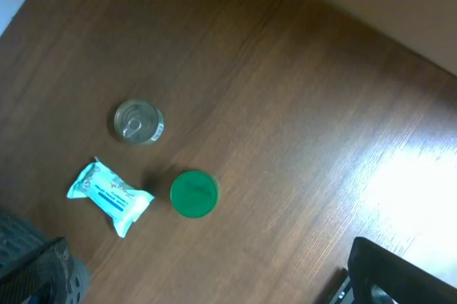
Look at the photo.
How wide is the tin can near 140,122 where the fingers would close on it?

8.0 centimetres

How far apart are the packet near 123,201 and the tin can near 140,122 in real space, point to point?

12.9 centimetres

